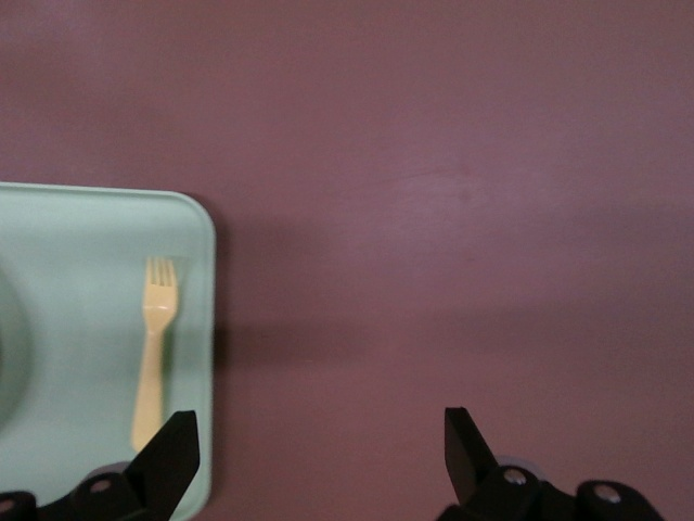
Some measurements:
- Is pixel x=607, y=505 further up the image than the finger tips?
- No.
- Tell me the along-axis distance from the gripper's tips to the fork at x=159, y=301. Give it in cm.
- Approx. 16.0 centimetres.
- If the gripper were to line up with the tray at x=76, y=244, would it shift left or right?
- Left, no doubt.
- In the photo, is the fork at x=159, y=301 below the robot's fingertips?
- No.
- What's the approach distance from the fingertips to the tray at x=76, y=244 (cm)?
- 15.7 centimetres.
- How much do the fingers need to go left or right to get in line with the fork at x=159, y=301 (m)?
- From here, 0.133 metres to the left.
